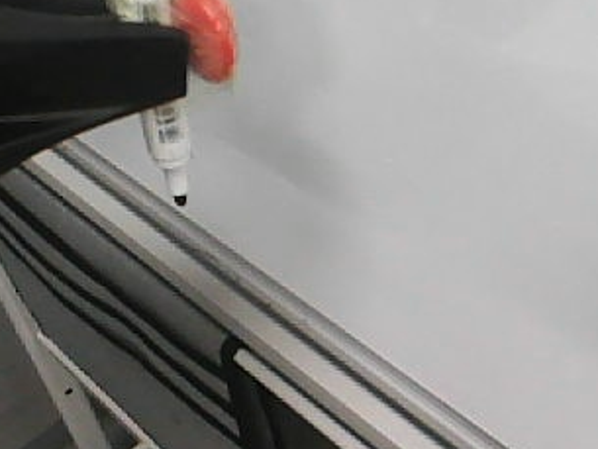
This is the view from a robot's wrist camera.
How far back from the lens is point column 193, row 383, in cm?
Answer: 65.3
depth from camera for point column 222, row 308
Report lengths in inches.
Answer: 21.0
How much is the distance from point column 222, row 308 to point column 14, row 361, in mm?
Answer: 800
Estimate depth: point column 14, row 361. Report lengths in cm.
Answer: 125.2
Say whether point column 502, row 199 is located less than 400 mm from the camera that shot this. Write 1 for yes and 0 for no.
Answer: 1
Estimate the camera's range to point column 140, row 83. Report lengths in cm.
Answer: 26.9
